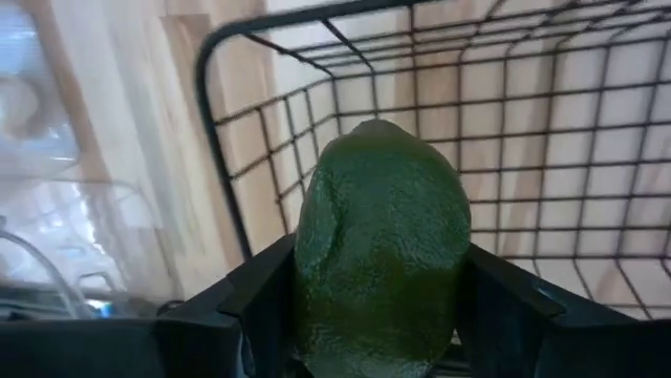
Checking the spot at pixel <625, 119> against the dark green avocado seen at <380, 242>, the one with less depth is the dark green avocado seen at <380, 242>.
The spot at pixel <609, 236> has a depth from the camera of 255 mm.
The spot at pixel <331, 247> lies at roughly 80 mm from the camera.
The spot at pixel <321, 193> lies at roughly 81 mm from the camera.
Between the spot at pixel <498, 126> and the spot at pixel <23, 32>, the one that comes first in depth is the spot at pixel <498, 126>.
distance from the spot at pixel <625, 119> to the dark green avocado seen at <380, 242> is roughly 234 mm
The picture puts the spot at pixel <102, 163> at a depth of 314 mm.
